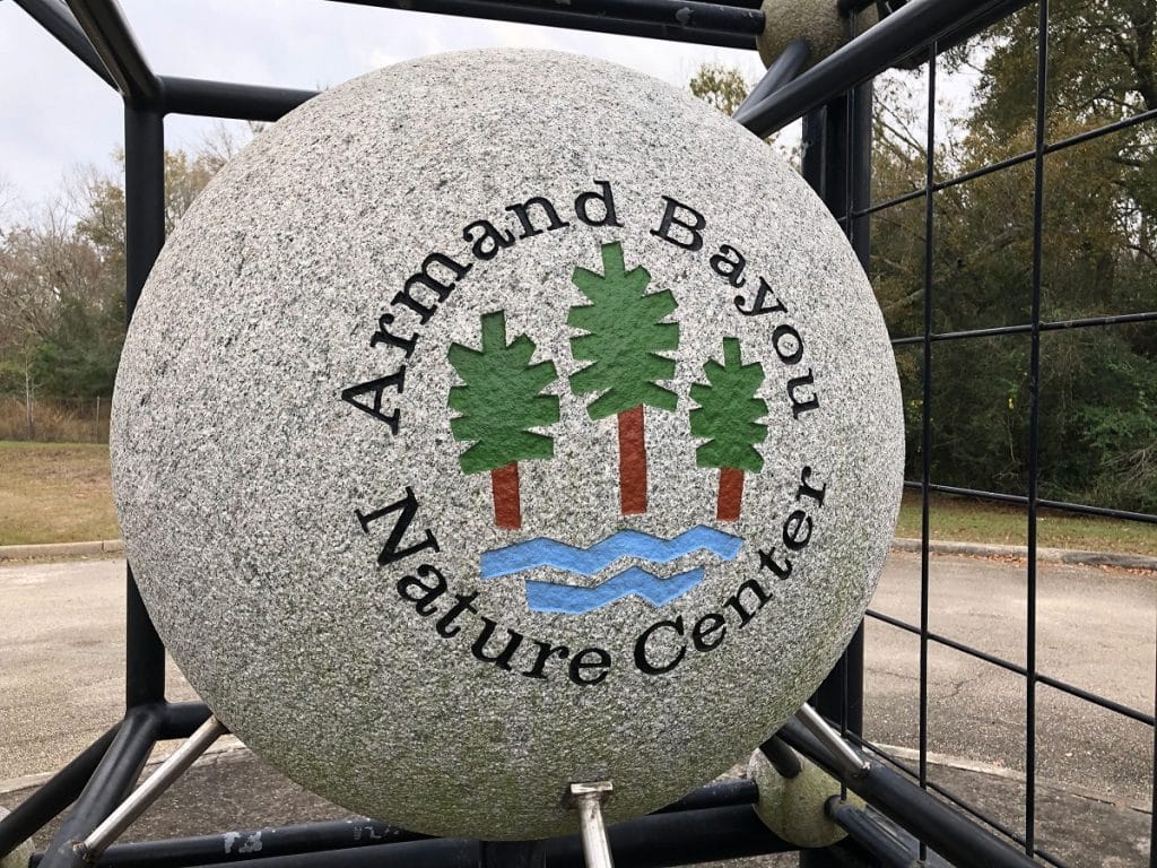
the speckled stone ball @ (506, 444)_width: 0.66 metres.
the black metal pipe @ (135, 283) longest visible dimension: 0.77 metres.
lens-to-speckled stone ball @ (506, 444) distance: 1.22 metres.
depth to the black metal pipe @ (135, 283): 1.93 metres.
